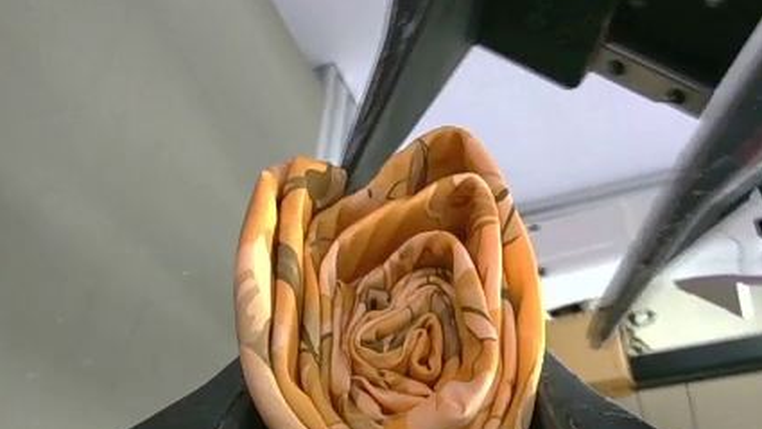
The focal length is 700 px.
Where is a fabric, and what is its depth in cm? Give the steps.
Pixel: (389, 307)
Edge pixels: (256, 407), (542, 348)
Size in the image = √((542 - 256)² + (407 - 348)²) = 292 px
Real size ≈ 4.5 cm
Depth = focal length × real size / size in the image = 700 × 4.5 / 292 = 10.8 cm
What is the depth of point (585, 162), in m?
0.820
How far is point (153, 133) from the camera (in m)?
0.429
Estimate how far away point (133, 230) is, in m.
0.393
